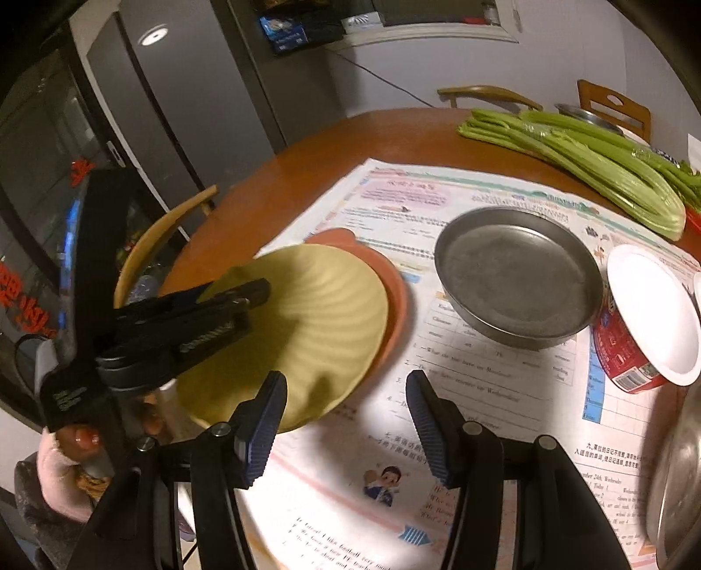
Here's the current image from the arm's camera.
Check: point [472, 285] nearer than 0.076 m to camera? Return a boolean. False
distance from camera to point [466, 127]? Roughly is fine. 0.35 m
distance camera point [235, 218]
Roughly is fine. 0.35 m
